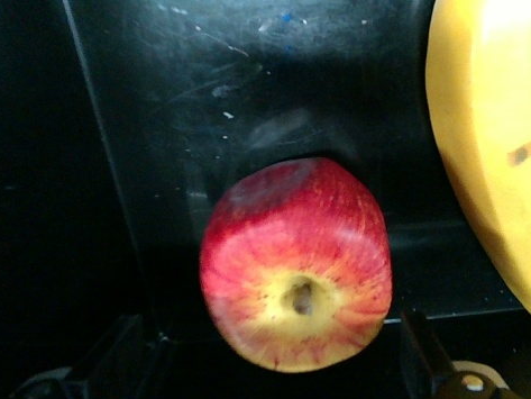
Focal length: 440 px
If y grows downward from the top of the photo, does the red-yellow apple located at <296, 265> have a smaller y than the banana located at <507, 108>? no
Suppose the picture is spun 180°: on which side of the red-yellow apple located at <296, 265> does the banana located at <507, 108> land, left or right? left
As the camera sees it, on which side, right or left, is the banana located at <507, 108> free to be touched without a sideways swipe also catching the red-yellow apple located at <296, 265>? right
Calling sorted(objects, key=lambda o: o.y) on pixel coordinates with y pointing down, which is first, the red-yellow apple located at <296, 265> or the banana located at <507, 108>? the banana
